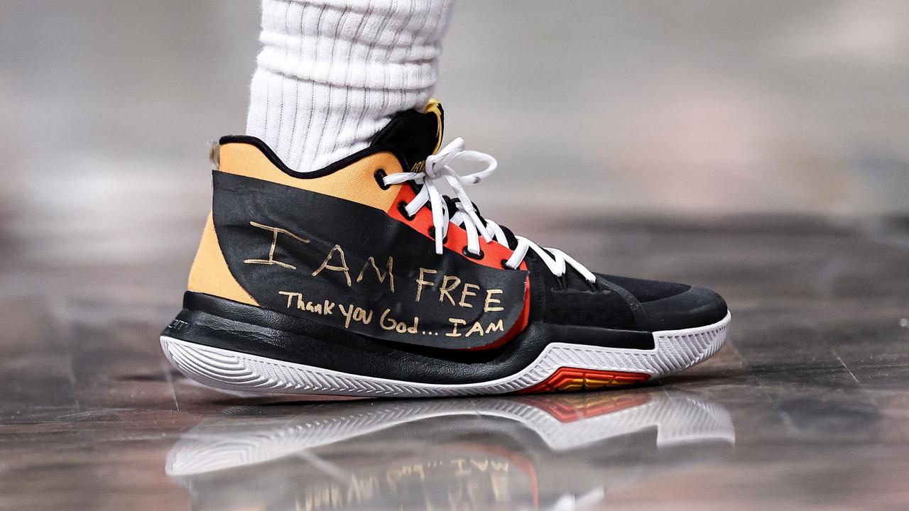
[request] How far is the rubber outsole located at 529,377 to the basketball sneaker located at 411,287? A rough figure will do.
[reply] 8 centimetres.
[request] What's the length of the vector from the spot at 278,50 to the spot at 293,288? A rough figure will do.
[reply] 13 centimetres.
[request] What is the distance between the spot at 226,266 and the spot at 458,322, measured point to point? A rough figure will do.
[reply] 13 centimetres.
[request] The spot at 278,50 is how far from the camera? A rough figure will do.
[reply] 85 centimetres.
